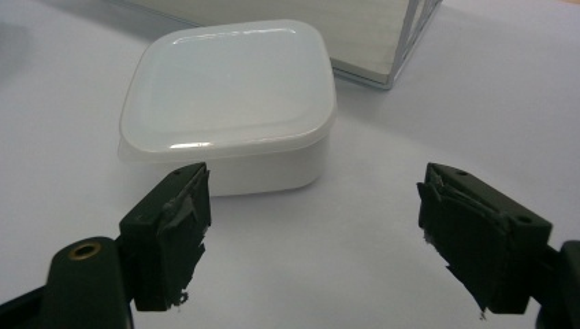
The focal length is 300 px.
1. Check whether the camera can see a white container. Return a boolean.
True
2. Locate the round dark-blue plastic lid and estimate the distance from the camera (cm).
Not visible
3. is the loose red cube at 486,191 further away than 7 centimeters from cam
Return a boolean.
Not visible
